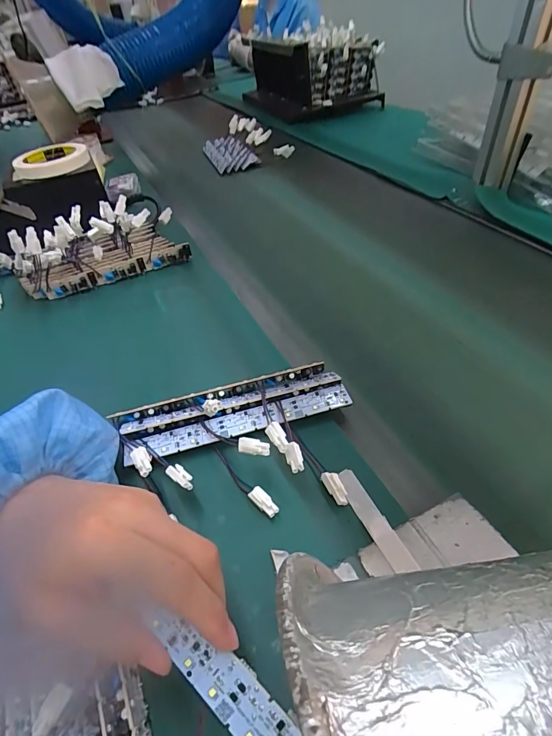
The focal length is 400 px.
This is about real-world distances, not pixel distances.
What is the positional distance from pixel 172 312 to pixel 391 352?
0.260 metres

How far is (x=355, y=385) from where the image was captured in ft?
1.239

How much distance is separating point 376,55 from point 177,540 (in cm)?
125.3

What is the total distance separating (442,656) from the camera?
0.354ft

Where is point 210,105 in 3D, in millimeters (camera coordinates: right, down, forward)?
(-238, -957, 1452)

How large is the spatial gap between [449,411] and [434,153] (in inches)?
25.79

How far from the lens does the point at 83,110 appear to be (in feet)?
2.863

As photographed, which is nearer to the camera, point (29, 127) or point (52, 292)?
point (52, 292)

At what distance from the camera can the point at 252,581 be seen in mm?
257

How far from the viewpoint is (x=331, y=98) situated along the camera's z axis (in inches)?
42.50

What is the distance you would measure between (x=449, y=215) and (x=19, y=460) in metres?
0.628

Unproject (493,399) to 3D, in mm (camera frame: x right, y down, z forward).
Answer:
(203, 29, 373)

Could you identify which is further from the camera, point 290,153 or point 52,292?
point 290,153

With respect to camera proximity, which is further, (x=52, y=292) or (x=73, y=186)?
(x=73, y=186)

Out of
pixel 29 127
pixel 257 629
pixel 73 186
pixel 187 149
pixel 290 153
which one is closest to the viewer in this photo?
pixel 257 629

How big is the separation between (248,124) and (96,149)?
0.359 m

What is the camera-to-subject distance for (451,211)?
623 millimetres

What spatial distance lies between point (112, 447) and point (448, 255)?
0.463m

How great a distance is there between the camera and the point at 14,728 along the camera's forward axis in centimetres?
19.9

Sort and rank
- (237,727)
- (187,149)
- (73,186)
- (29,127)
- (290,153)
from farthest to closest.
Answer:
(29,127) → (187,149) → (290,153) → (73,186) → (237,727)

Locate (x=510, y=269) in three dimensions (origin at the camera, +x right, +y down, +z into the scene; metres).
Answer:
(0.285, -0.120, 0.485)

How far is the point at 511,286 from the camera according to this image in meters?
0.464

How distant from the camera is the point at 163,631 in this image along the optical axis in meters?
0.195
